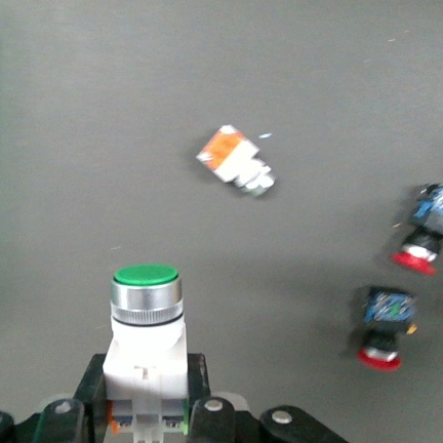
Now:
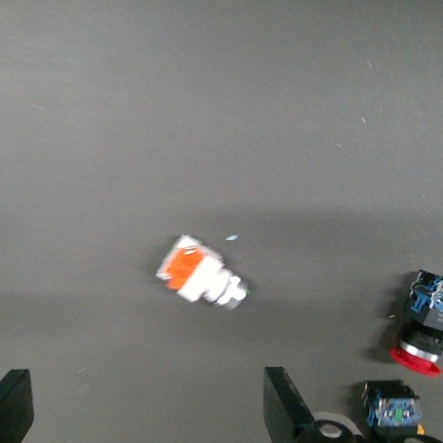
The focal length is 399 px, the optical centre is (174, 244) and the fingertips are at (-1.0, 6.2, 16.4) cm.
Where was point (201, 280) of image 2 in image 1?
[236, 162]
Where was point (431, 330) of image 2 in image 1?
[430, 233]
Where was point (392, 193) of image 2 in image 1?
[409, 109]
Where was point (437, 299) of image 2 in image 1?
[438, 205]
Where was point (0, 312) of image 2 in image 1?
[52, 180]
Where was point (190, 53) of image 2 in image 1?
out of view
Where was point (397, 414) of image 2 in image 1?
[393, 310]
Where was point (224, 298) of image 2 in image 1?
[252, 184]
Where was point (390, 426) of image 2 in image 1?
[385, 320]
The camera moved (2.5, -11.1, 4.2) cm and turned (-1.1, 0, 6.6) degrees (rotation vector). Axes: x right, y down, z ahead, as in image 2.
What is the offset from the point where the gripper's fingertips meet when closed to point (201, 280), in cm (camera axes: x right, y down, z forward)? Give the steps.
In image 1: (236, 162)
Lens distortion: small
With the camera's turn undone = (236, 162) rotated by (1.1, 0, -6.6) degrees = (226, 147)
Shift in y = 147 − 280 = -133 px
Pixels from centre = 147 − 244 = -97 px
Depth = (focal length × move down − pixels from centre × move ahead) ÷ shift = (399 × (-11.1) − (-97) × 4.2) ÷ (-133) = (-4428.9 − (-407.4)) ÷ (-133) = -4021.5 ÷ (-133) = 30.2 cm
Right of the camera = (x − centre x) × depth ÷ focal length = (201 − 174) × 30.2 ÷ 399 = 2.0 cm
Down from the camera = (y − centre y) × depth ÷ focal length = (280 − 244) × 30.2 ÷ 399 = 2.7 cm
From the fingertips = (right, down, depth) − fingertips = (2.0, 2.7, 30.2) − (-1.0, 6.2, 16.4) = (3.0, -3.5, 13.8) cm
Is that point where the fingertips would close? no
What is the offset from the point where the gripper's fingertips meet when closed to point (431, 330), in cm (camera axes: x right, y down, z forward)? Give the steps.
In image 1: (430, 233)
Lens distortion: small
With the camera's turn undone = (430, 233) rotated by (1.1, 0, -6.6) degrees = (427, 196)
Shift in y = 196 − 330 = -134 px
Pixels from centre = 196 − 244 = -48 px
Depth = (focal length × move down − pixels from centre × move ahead) ÷ shift = (399 × (-11.1) − (-48) × 4.2) ÷ (-134) = (-4428.9 − (-201.6)) ÷ (-134) = -4227.3 ÷ (-134) = 31.5 cm
Right of the camera ≈ 20.5 cm
Down from the camera ≈ 6.9 cm
From the fingertips = (right, down, depth) − fingertips = (20.5, 6.9, 31.5) − (-1.0, 6.2, 16.4) = (21.5, 0.7, 15.1) cm
Is that point where the fingertips would close? no
